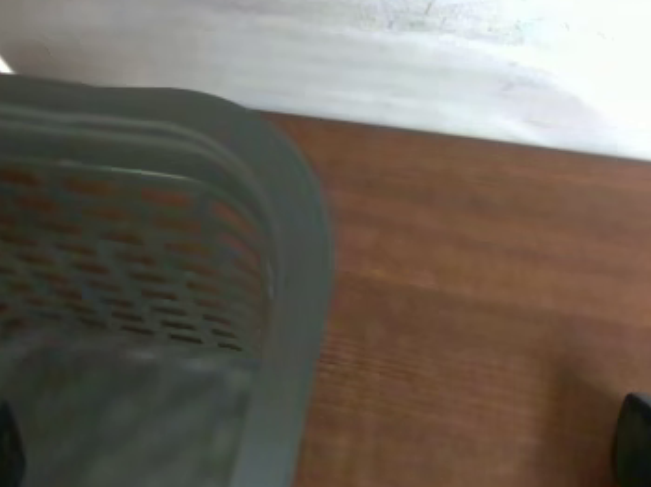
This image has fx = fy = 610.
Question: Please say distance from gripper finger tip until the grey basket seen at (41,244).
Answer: roughly 0.276 metres

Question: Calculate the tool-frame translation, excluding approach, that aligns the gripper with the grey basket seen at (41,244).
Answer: left: 0.151 metres, down: 0.083 metres

